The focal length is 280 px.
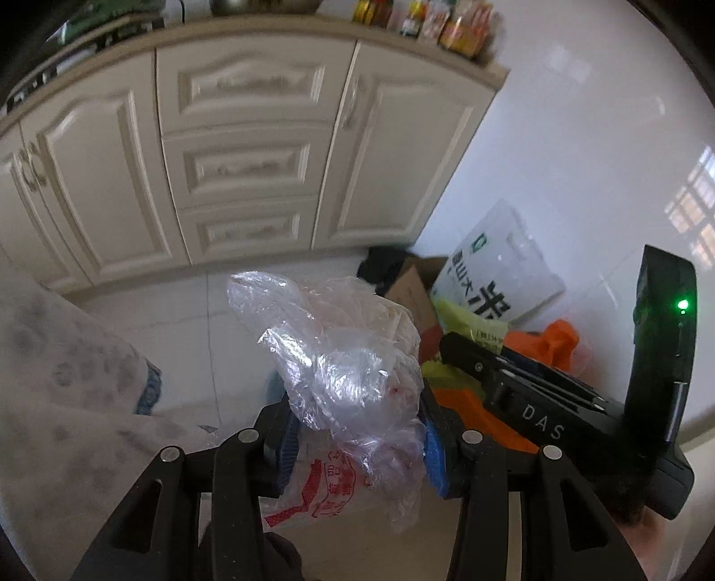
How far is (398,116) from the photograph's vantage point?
1.807 feet

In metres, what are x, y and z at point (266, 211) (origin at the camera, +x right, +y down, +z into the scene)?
(-0.247, -0.268, 0.708)

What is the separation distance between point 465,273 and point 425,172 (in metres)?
0.316

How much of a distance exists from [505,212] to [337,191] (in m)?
0.452

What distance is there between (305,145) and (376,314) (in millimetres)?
606

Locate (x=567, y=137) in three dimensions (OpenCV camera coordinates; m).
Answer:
(0.480, -0.396, 0.418)

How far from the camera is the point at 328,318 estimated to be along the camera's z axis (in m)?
0.106

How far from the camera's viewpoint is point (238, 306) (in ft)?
0.382

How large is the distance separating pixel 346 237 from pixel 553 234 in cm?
62.1

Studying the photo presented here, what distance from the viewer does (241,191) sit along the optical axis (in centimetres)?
62.3

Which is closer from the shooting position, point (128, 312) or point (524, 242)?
point (524, 242)

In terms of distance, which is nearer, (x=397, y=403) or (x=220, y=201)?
(x=397, y=403)

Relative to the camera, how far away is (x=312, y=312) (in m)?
0.106

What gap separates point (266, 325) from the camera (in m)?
0.106

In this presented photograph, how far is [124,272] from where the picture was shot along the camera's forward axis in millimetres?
676

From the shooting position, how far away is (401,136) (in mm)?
607

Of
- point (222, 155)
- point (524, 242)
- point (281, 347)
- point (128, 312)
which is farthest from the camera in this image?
point (128, 312)
